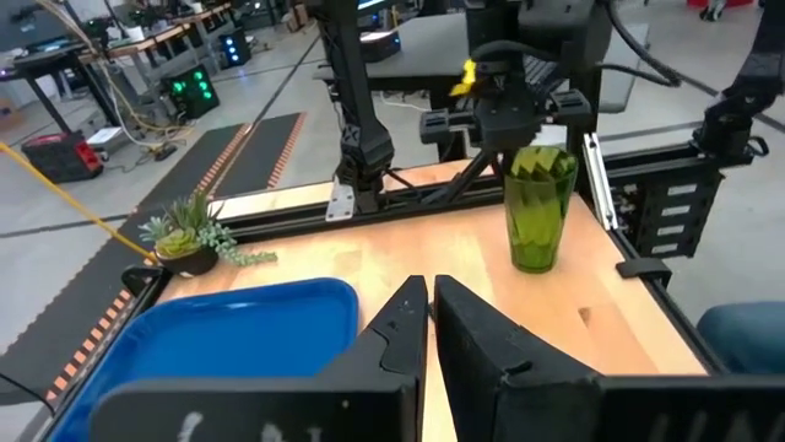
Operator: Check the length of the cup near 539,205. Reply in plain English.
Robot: Probably 16.7 centimetres.
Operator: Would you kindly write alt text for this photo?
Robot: A robot gripper reaches over a wooden workbench holding a blue tray, a green cup and a small succulent.
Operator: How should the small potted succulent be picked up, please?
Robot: Gently by its pot, avoiding the leaves
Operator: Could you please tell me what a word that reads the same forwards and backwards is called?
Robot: A palindrome
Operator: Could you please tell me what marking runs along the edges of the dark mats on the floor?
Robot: Orange and black stripes
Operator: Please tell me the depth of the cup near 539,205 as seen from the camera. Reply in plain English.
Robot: Roughly 48.2 centimetres from the viewpoint.
